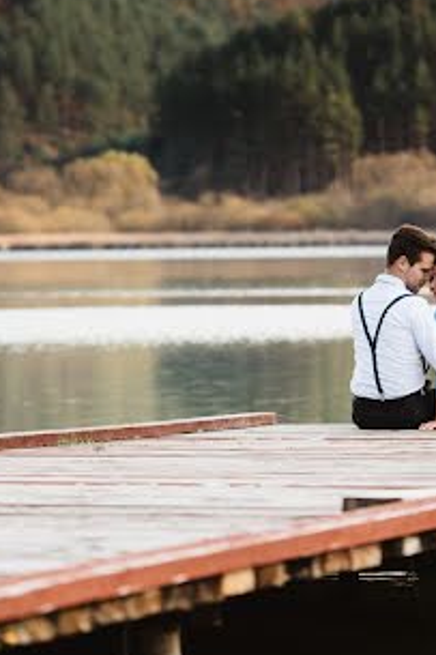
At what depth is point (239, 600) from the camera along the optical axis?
13.3m

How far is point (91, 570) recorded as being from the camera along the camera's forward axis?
8.68m

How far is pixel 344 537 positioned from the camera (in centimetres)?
982

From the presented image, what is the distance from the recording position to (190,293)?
205ft

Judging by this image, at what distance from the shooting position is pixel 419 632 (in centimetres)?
1320

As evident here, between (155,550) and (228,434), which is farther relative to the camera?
(228,434)

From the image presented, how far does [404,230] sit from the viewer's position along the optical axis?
13400 millimetres

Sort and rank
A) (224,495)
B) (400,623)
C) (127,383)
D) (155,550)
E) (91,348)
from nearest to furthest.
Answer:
(155,550) < (224,495) < (400,623) < (127,383) < (91,348)

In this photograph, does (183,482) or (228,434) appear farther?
(228,434)

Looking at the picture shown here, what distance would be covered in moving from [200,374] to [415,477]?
21.7 metres

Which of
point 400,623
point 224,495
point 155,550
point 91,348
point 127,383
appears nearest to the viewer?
point 155,550

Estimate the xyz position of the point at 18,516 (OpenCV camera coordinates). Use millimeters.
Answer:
(-793, 750, 10542)

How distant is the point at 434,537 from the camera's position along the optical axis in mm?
10453

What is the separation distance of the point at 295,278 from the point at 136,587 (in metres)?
63.2

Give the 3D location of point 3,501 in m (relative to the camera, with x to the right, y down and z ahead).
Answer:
(-0.90, 0.73, 11.14)

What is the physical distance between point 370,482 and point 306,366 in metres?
22.7

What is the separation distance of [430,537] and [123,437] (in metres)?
4.64

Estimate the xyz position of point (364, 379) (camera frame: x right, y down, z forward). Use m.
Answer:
(0.78, 0.27, 14.11)

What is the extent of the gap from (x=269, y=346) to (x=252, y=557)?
97.2 feet

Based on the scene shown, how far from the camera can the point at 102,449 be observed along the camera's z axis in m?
14.0

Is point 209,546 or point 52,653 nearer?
point 209,546

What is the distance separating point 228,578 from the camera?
30.5ft

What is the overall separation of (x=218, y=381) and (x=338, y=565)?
22.3 m
